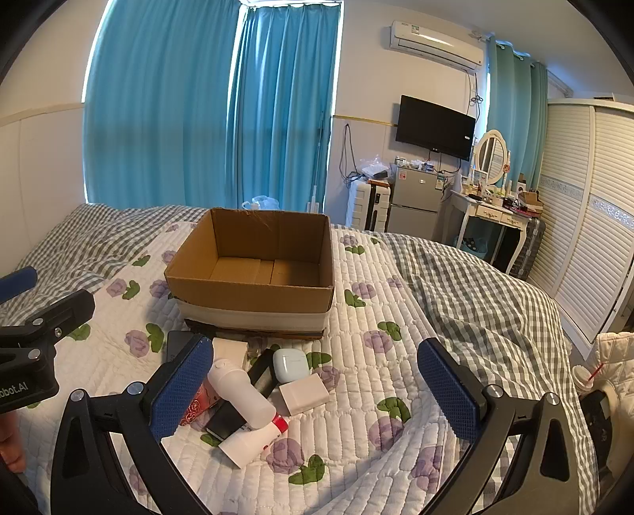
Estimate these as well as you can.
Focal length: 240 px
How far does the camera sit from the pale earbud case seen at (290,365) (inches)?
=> 11.7 inches.
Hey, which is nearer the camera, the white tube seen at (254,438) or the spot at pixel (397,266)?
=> The white tube seen at (254,438).
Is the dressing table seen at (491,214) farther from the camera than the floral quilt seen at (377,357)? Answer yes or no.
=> Yes.
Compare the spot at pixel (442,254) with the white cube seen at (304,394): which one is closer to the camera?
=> The white cube seen at (304,394).
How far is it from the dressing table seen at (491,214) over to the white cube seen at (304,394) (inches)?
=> 79.2 inches.
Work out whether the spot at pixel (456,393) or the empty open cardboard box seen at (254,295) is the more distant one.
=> The empty open cardboard box seen at (254,295).
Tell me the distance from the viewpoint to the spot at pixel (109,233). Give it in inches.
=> 16.2 inches.
